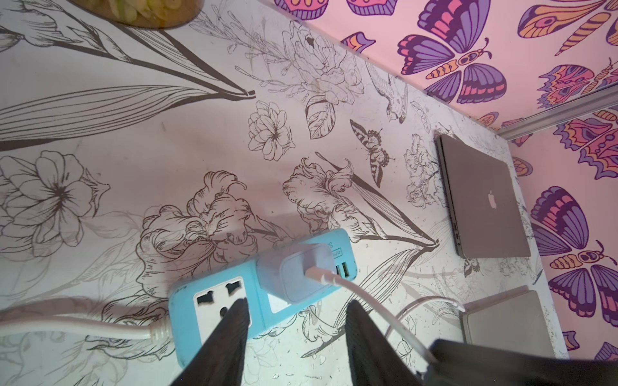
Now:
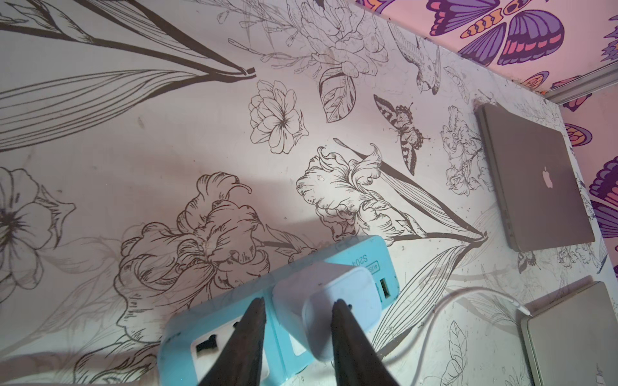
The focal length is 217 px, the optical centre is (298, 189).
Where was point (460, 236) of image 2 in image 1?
[415, 241]
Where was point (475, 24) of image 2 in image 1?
[437, 69]
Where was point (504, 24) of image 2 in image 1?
[459, 72]
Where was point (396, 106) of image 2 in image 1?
[368, 130]
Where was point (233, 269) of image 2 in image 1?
[228, 248]
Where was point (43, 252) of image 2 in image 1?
[84, 219]
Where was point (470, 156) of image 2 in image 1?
[428, 176]
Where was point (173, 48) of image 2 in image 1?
[191, 70]
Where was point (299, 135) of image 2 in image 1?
[287, 147]
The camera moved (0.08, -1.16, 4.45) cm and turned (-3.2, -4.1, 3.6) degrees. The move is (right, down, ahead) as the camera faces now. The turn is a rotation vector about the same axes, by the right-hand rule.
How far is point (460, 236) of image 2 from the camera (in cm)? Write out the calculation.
In image 1: (415, 241)
Lens distortion: small
Corrected for the turn = (415, 241) rotated by (3.2, 4.1, -3.6) degrees = (437, 222)
Shift in x = 437 − 460 = -23 px
Pixels from centre = 437 − 298 = 139 px
Depth = (focal length × move right − pixels from centre × move ahead) / shift = (217 × 0.08 − 139 × 4.45) / (-23) = (17.36 − 618.55) / (-23) = -601.19 / (-23) = 26.1 cm
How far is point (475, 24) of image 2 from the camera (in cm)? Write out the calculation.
In image 1: (437, 69)
Lens distortion: small, but non-square pixels can throw off triangulation
Depth by eye ≈ 36.1 cm
